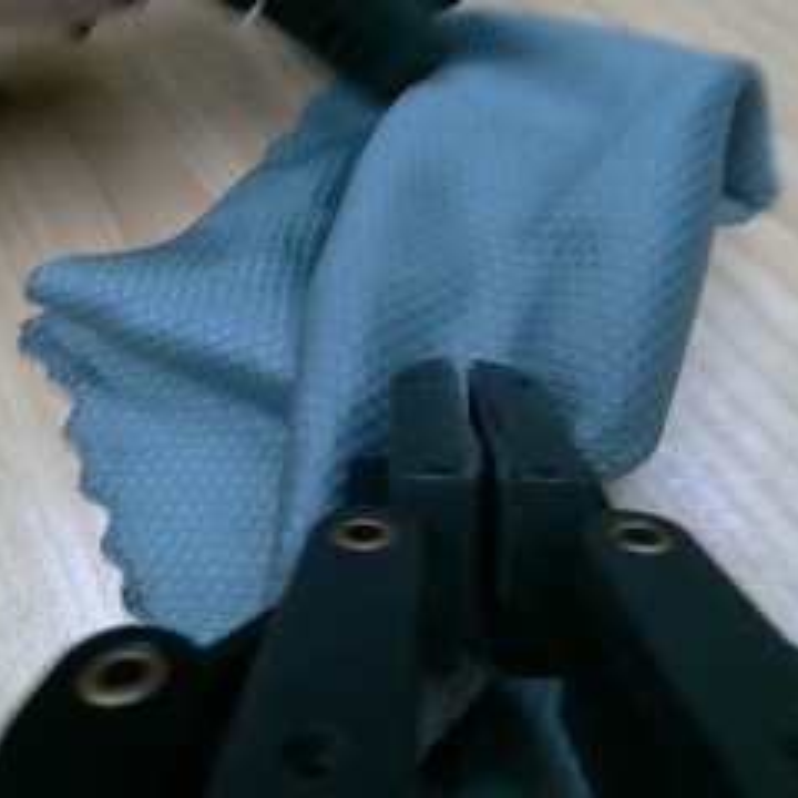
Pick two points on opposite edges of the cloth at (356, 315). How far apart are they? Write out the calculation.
Physical size ≈ 16.3 cm
Edge pixels: (67, 432), (771, 148)
Apparent size = sqrt((771 - 67)^2 + (432 - 148)^2) = 759 px
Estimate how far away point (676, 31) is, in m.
0.19
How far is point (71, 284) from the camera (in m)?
0.15
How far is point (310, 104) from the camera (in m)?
0.18
